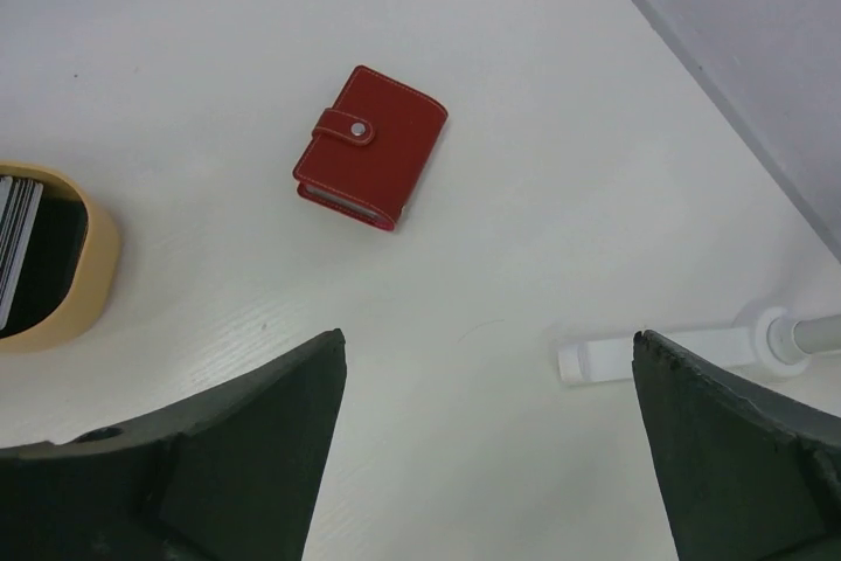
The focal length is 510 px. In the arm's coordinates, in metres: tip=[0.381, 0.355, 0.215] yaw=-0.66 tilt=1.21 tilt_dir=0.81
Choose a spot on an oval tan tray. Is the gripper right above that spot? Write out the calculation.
Oval tan tray: at (77, 312)
Where the gripper would land: (413, 398)
Gap right in the image ≈ -0.191 m
Gap up in the image ≈ 0.040 m
Image right, in the arm's axes = (cos(yaw), sin(yaw)) = (cos(-0.66), sin(-0.66)) = (0.790, -0.613)
Image up, in the arm's axes = (-sin(yaw), cos(yaw)) = (0.613, 0.790)
Move = gap right × image right + gap up × image up = -0.191 × (0.790, -0.613) + 0.040 × (0.613, 0.790) = (-0.126, 0.149) m
New position = tip + move = (0.381, 0.355) + (-0.126, 0.149) = (0.255, 0.504) m
Length of the move = √((-0.126)² + 0.149²) = 0.195 m
Lined up (within 0.02 m)? 0.195 ≥ 0.02, so no
